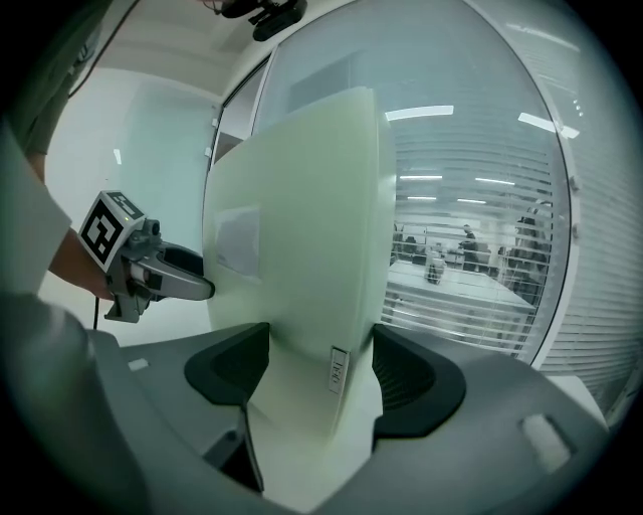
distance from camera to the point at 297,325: 8.3cm.
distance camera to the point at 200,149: 102.9cm.
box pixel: 302,231
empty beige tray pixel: Empty beige tray not visible.
